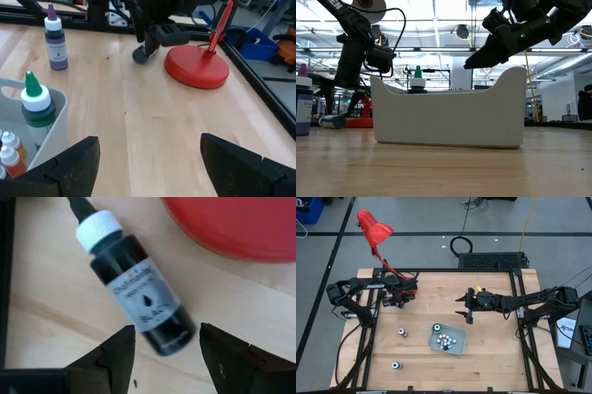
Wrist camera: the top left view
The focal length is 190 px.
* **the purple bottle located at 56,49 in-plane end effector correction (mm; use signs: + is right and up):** (-151, +36)
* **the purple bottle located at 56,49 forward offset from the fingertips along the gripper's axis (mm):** 268
